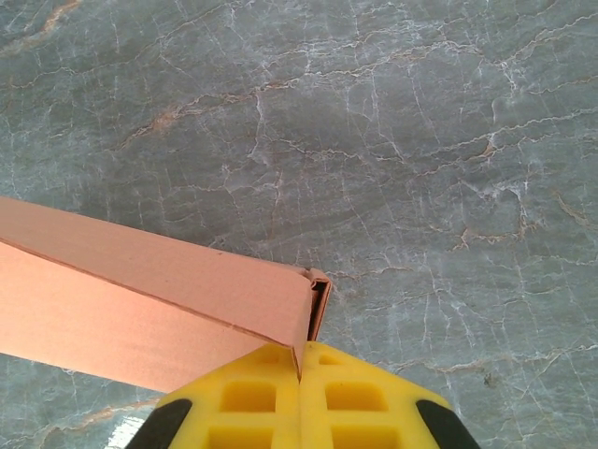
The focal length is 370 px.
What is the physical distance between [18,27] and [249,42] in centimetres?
16.6

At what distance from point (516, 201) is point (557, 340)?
0.075 metres

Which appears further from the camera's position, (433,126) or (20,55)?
(20,55)

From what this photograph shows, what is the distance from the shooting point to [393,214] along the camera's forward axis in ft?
0.679

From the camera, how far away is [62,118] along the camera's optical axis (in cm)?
23.8

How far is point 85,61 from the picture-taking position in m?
0.242

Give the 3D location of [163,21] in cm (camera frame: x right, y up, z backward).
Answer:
(-9.2, 13.2, -23.9)

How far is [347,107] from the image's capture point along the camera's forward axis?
218mm

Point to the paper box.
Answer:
[141, 299]

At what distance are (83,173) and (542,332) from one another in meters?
0.284

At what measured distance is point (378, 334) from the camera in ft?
0.656

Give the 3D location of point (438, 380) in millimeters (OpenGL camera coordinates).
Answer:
(72, -85, -193)

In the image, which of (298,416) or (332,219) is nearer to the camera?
(298,416)

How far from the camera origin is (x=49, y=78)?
24.3 cm

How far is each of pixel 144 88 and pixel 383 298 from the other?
0.198 m

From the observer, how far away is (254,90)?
22.6 centimetres

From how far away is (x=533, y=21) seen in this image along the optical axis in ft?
0.695
